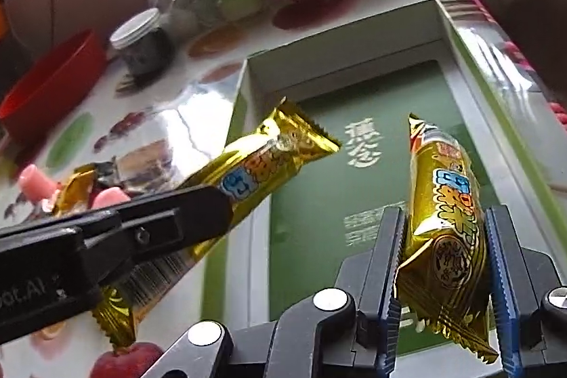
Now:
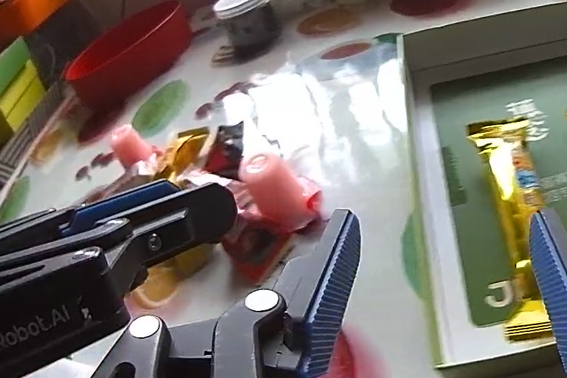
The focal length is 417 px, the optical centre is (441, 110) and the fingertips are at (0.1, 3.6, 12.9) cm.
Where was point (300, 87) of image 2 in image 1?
[177, 115]
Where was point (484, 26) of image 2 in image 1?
[342, 34]
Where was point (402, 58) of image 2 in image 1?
[243, 80]
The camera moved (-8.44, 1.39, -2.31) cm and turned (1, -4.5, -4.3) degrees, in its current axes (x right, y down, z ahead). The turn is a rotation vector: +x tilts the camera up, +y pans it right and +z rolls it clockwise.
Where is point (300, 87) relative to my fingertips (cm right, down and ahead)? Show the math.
Match in image 1: (177, 115)
Lens distortion: too large to triangulate
Estimated depth ≈ 35.8 cm
Right of the camera ≈ -12.6 cm
Down from the camera ≈ -2.1 cm
Offset = (right, down, depth) - fingertips = (-12.6, -2.1, 35.8) - (0.1, 3.6, 12.9) = (-12.7, -5.7, 22.9) cm
Would closing now pinch that exact spot? no
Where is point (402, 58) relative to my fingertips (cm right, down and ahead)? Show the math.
Match in image 1: (243, 80)
Lens distortion: too large to triangulate
Estimated depth ≈ 29.0 cm
Right of the camera = (x - centre x) × depth / focal length = (402 - 441) × 29.0 / 417 = -2.7 cm
Down from the camera = (y - centre y) × depth / focal length = (58 - 110) × 29.0 / 417 = -3.6 cm
Offset = (right, down, depth) - fingertips = (-2.7, -3.6, 29.0) - (0.1, 3.6, 12.9) = (-2.8, -7.2, 16.1) cm
Would closing now pinch that exact spot? no
